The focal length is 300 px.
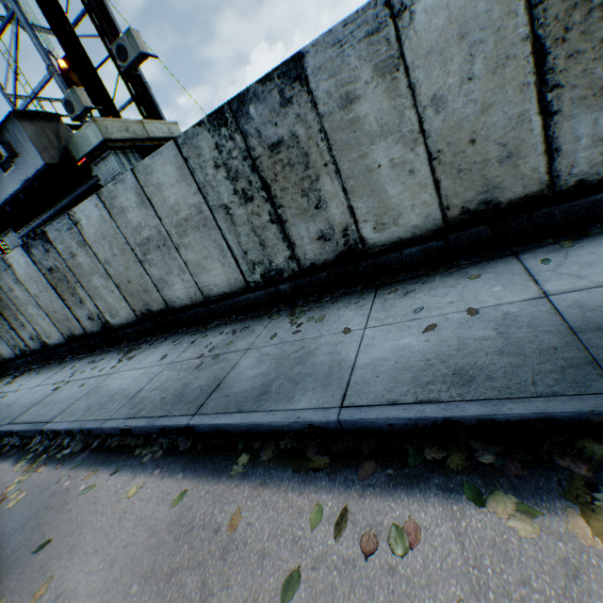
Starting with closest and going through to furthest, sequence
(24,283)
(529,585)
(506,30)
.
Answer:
1. (529,585)
2. (506,30)
3. (24,283)

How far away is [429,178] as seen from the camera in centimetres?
416

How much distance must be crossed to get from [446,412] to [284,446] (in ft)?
4.88

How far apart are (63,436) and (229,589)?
4.61 m

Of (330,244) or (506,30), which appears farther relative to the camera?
(330,244)

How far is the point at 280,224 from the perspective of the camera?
523 cm

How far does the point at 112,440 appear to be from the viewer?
4242 mm

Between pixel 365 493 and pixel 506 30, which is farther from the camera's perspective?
pixel 506 30

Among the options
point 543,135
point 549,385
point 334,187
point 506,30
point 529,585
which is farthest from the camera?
point 334,187

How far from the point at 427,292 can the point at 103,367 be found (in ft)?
24.1

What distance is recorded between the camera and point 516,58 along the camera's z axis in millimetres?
3352

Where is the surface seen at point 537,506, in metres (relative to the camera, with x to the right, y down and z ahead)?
(1.32, 1.15, 1.69)

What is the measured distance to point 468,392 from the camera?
231 centimetres

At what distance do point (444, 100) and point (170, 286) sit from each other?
6.07 meters

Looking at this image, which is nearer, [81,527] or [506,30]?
[81,527]

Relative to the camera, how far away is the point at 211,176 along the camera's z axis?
525 cm

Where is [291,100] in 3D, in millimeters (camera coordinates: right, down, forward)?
(-141, -2862, 4289)

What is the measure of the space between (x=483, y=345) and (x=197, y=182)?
5081mm

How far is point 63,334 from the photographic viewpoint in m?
9.38

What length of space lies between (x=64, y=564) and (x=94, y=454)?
1678 mm

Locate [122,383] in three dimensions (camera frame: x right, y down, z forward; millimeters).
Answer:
(-3326, 1536, 5617)

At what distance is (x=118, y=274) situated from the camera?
7.25 metres

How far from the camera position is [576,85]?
10.8 ft
